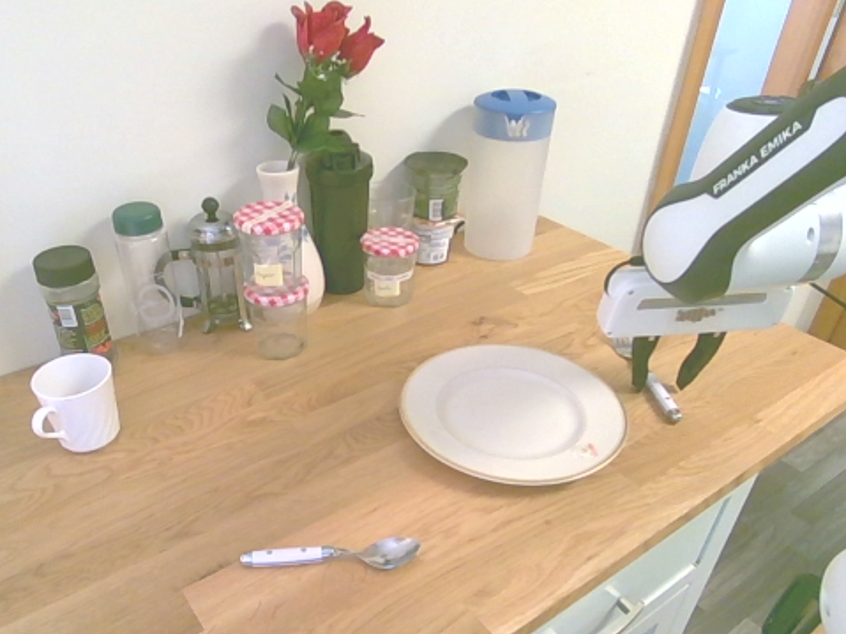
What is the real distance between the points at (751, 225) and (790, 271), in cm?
9.4
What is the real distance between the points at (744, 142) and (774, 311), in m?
0.229
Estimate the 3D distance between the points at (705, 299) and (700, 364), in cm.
26.6
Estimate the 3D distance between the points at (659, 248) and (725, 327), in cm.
24.3
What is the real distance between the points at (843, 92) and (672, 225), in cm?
15.2
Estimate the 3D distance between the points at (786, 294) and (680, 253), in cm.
25.2
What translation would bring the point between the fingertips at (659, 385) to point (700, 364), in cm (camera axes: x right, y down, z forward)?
3.0, -2.4, -3.7
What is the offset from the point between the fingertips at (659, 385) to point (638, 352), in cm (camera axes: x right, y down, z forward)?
-4.8, -3.8, -5.1
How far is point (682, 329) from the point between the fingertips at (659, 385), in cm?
10.5
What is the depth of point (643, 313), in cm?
74.2
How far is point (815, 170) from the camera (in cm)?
44.7
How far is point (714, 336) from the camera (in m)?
0.776
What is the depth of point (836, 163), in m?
0.435
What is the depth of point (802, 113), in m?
0.450
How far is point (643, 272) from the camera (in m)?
0.723
